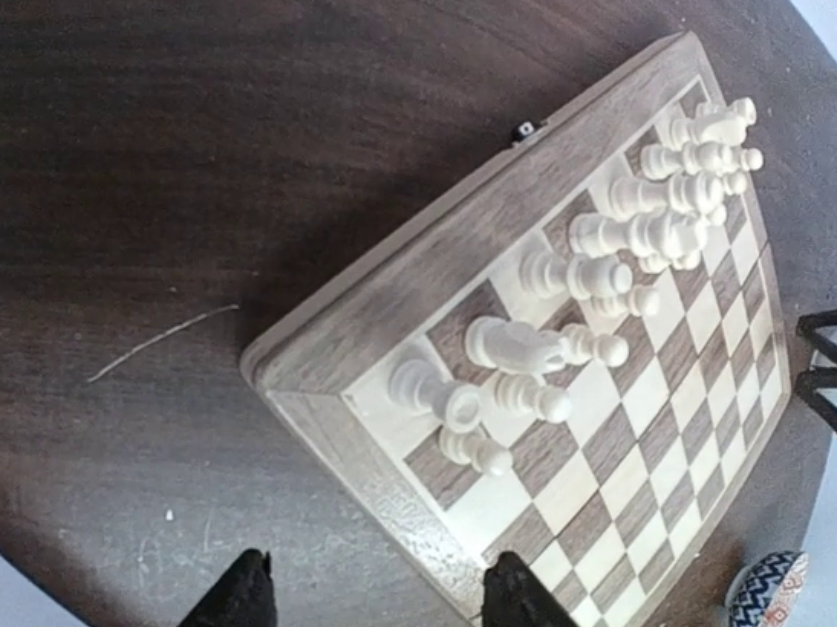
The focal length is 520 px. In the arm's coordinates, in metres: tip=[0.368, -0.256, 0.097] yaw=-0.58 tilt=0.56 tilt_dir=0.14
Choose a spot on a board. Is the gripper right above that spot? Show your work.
Board: at (614, 494)
Spot straight below the gripper: (271, 446)
Gap right in the image ≈ 0.154 m
Gap up in the image ≈ -0.041 m
Image right, in the arm's axes = (cos(yaw), sin(yaw)) = (cos(-0.58), sin(-0.58)) = (0.836, -0.548)
Image up, in the arm's axes = (-sin(yaw), cos(yaw)) = (0.548, 0.836)
Move = gap right × image right + gap up × image up = 0.154 × (0.836, -0.548) + (-0.041) × (0.548, 0.836) = (0.106, -0.119) m
Target = tip + move = (0.368, -0.256) + (0.106, -0.119) = (0.474, -0.375) m
Distance to move = √(0.106² + (-0.119)²) = 0.159 m
Lined up (within 0.02 m)? 0.159 ≥ 0.02, so no
